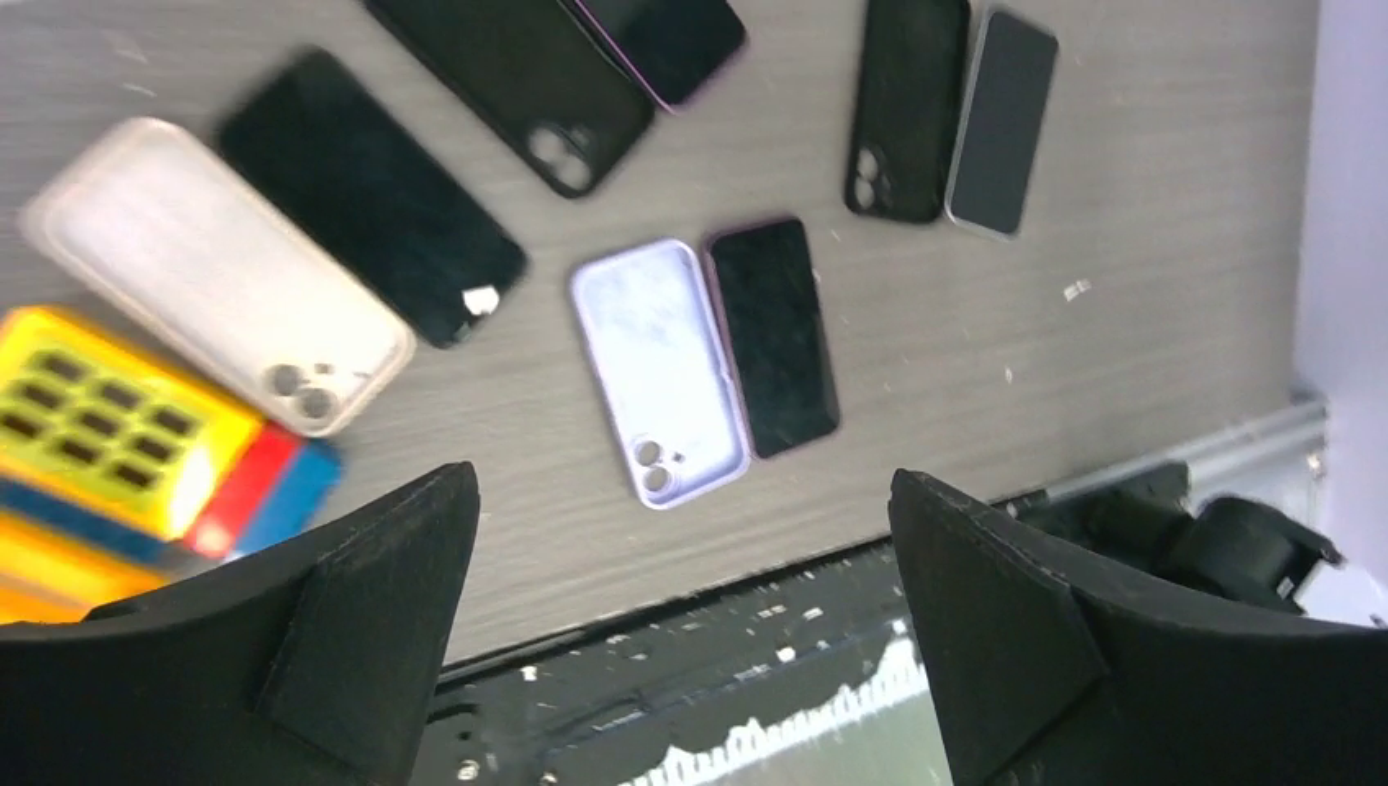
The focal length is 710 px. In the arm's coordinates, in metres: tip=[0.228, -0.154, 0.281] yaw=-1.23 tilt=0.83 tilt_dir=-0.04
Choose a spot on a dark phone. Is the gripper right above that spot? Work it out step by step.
Dark phone: pixel (315, 146)
Going straight down, the gripper lands at: (506, 376)
Gap right in the image ≈ -0.089 m
Gap up in the image ≈ 0.114 m
Image right, in the arm's axes = (cos(yaw), sin(yaw)) = (cos(-1.23), sin(-1.23)) = (0.334, -0.942)
Image up, in the arm's axes = (-sin(yaw), cos(yaw)) = (0.942, 0.334)
Move = gap right · image right + gap up · image up = -0.089 · (0.334, -0.942) + 0.114 · (0.942, 0.334) = (0.078, 0.122) m
New position = tip + move = (0.228, -0.154) + (0.078, 0.122) = (0.306, -0.032) m
Distance to move = √(0.078² + 0.122²) = 0.145 m
Lined up (within 0.02 m)? 0.145 ≥ 0.02, so no
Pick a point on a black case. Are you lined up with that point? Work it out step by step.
Black case: pixel (937, 56)
Going straight down, the gripper lands at: (506, 376)
Gap right in the image ≈ 0.279 m
Gap up in the image ≈ 0.202 m
Image right, in the arm's axes = (cos(yaw), sin(yaw)) = (cos(-1.23), sin(-1.23)) = (0.334, -0.942)
Image up, in the arm's axes = (-sin(yaw), cos(yaw)) = (0.942, 0.334)
Move = gap right · image right + gap up · image up = 0.279 · (0.334, -0.942) + 0.202 · (0.942, 0.334) = (0.283, -0.195) m
New position = tip + move = (0.228, -0.154) + (0.283, -0.195) = (0.511, -0.349) m
Distance to move = √(0.283² + (-0.195)²) = 0.344 m
Lined up (within 0.02 m)? 0.344 ≥ 0.02, so no
